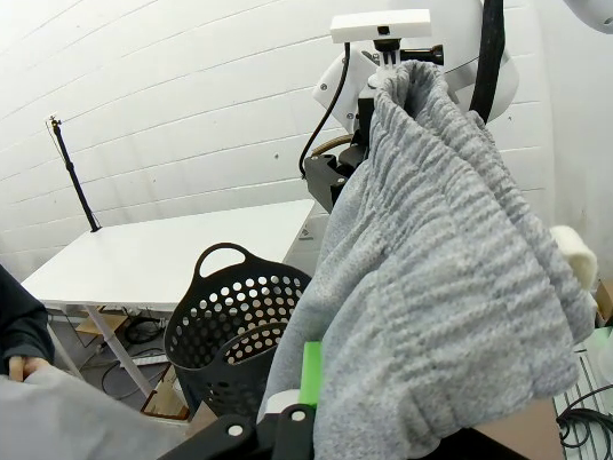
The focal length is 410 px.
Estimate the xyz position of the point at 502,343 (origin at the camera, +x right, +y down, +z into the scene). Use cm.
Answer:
(3.6, 2.1, 6.8)

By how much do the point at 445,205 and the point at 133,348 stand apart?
2491 mm

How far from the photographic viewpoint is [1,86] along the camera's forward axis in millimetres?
1839

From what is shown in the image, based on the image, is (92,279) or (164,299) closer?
(164,299)

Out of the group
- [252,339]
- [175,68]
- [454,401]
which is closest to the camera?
[454,401]

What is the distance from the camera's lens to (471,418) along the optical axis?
0.223 ft

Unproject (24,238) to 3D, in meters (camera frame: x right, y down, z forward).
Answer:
(-1.895, 0.053, 2.333)

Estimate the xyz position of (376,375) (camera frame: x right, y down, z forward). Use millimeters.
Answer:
(14, 29, 78)

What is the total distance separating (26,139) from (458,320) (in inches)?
100.99

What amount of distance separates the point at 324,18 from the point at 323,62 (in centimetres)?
17.6

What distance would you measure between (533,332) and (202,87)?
5.868ft

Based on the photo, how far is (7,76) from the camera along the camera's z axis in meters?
1.80

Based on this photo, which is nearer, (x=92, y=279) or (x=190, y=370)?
(x=190, y=370)

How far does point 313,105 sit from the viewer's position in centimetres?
161.9

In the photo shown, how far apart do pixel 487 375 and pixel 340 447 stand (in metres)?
0.03

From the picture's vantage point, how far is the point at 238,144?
1.75 m

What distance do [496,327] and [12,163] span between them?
275.6cm

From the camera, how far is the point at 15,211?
7.361 feet

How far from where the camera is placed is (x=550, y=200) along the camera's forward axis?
5.064 ft

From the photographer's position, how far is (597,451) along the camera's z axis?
50.1cm

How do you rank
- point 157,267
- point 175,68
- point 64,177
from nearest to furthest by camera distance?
point 157,267, point 175,68, point 64,177

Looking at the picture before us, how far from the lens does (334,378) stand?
0.290ft

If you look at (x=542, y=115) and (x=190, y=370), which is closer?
(x=190, y=370)
